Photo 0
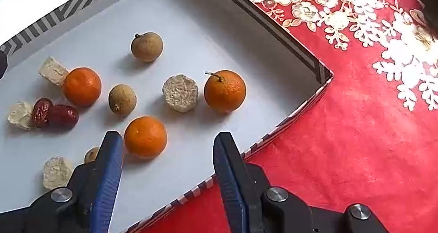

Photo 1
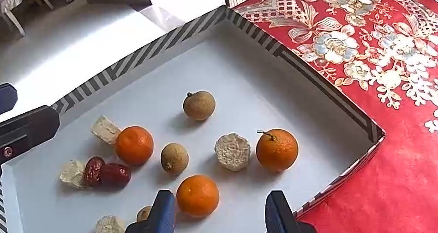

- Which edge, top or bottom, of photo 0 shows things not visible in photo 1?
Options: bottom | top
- bottom
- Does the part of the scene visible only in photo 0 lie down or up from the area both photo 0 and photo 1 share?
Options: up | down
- down
